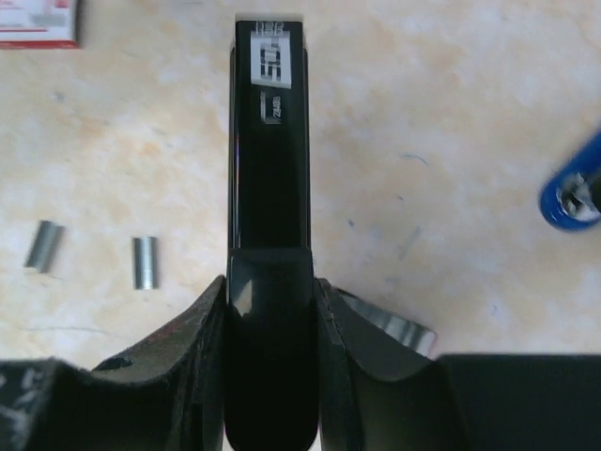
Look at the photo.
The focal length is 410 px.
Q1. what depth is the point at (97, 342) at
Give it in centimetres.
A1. It's roughly 27.8 cm from the lens.

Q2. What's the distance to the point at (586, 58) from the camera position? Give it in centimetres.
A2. Somewhere near 26.1 cm.

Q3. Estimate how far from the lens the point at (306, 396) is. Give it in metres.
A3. Maybe 0.115 m.

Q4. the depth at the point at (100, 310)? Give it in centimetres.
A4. It's about 27.9 cm away.

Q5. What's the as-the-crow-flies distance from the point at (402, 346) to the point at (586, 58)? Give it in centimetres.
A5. Around 27.2 cm, point to point.

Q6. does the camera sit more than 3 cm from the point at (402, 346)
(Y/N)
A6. Y

